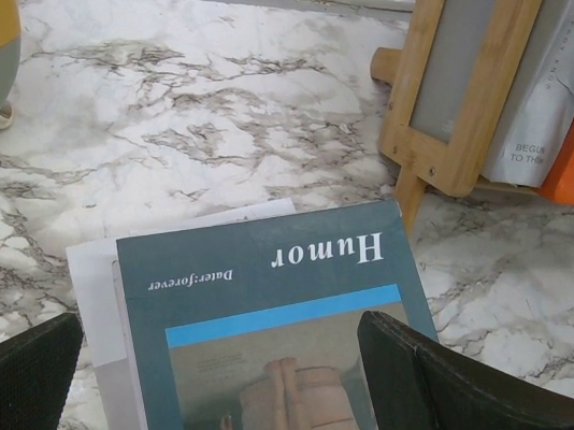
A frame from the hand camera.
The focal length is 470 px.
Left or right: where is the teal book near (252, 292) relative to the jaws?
right
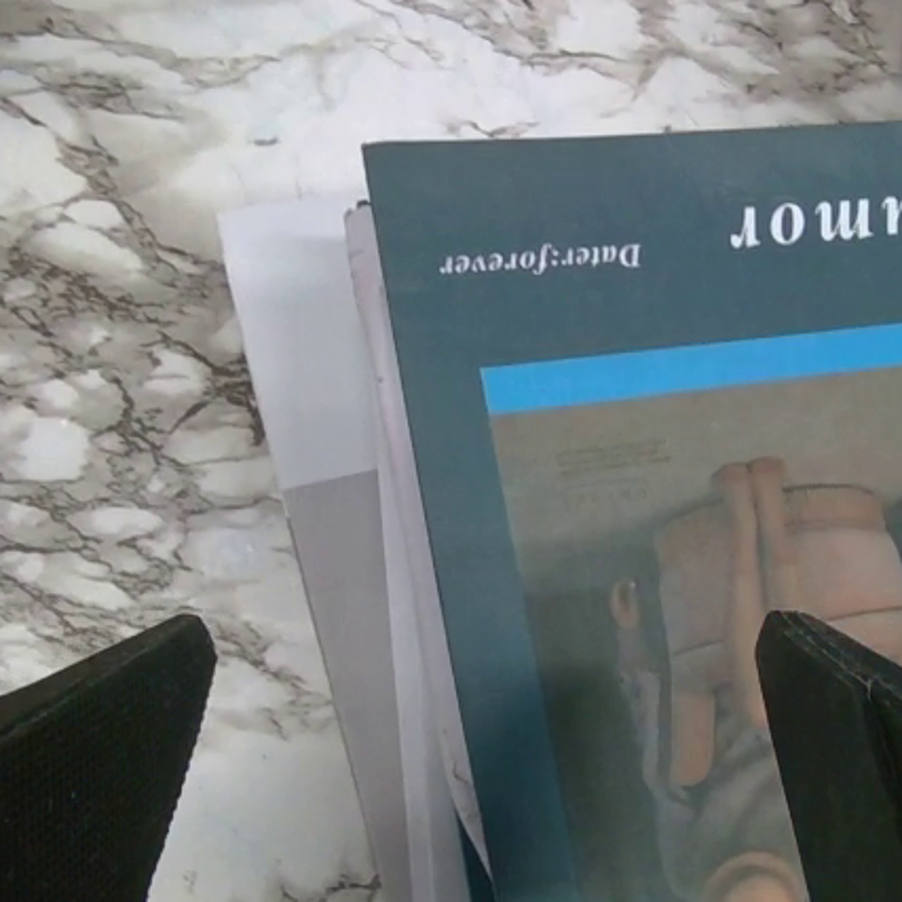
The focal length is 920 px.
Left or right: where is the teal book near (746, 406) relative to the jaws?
right
